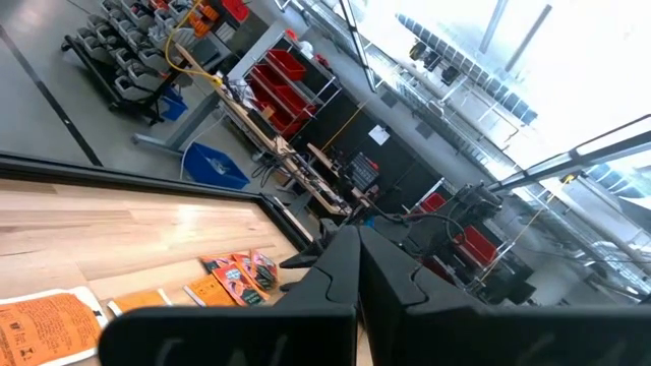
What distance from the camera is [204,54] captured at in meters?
2.545

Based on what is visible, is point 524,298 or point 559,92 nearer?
point 559,92

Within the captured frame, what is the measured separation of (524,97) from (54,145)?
4.244 meters

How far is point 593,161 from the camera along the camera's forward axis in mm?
2673

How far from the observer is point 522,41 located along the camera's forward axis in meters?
3.282

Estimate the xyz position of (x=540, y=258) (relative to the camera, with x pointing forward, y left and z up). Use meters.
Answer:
(4.389, -2.854, -0.977)

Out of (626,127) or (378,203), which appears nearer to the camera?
(626,127)

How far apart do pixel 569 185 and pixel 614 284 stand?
141.7 centimetres

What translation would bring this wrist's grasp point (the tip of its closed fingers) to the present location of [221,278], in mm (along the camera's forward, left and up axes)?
(338, 156, -106)

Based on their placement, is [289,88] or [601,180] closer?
[601,180]

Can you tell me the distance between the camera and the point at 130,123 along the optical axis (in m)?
2.752

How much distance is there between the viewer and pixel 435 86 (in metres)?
4.537

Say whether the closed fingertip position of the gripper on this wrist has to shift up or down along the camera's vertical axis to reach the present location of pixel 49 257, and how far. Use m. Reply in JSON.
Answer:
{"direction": "down", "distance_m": 0.044}

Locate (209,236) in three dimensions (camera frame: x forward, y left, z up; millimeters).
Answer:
(523, 190, -80)

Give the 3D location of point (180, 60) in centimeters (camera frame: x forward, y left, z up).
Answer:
(266.7, 120.5, 102.5)

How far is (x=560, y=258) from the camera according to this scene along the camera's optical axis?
4356 millimetres

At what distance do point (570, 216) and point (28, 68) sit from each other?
5852mm

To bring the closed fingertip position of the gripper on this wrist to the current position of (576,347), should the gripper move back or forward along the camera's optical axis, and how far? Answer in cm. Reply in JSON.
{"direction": "back", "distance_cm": 7.4}

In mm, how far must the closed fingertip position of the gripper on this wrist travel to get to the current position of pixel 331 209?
1973

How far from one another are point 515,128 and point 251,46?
4.167 metres

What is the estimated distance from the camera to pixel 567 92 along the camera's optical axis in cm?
329.4

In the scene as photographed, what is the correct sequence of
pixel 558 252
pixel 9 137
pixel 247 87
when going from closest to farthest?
pixel 9 137 < pixel 247 87 < pixel 558 252

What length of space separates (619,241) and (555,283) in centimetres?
88.8

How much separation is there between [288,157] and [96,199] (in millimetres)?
1866

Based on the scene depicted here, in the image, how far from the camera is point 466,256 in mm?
4370

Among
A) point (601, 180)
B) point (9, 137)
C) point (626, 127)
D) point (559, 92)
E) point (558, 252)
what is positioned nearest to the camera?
point (9, 137)

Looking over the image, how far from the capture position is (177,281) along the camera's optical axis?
0.387 metres
